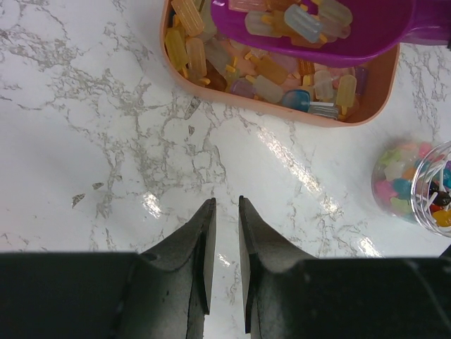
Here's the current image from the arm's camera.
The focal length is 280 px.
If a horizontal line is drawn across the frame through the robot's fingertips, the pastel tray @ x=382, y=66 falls above it.
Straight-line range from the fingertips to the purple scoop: 6 in.
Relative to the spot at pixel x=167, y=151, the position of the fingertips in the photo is lower.
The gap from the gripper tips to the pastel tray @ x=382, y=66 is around 8 in.
